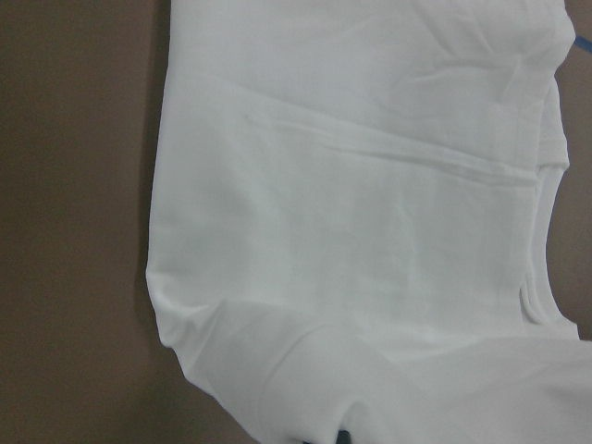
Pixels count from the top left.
From the lens, point column 367, row 198 is about 0.32 meters away.
The real-world distance between point column 1, row 113 and point column 367, row 198 is approximately 0.24 meters.
Point column 1, row 113 has a depth from the camera of 0.25 meters.
As far as I can tell, point column 461, row 272 is 0.35 meters from the camera.
Measured in 3D, the distance from point column 351, row 263 to point column 556, row 129 is 0.24 meters.
Along the depth axis, point column 340, row 251 lies beyond point column 81, row 332 by 0.05 meters.
The 3D distance between point column 340, row 251 and point column 461, row 272 comes to 0.11 meters.
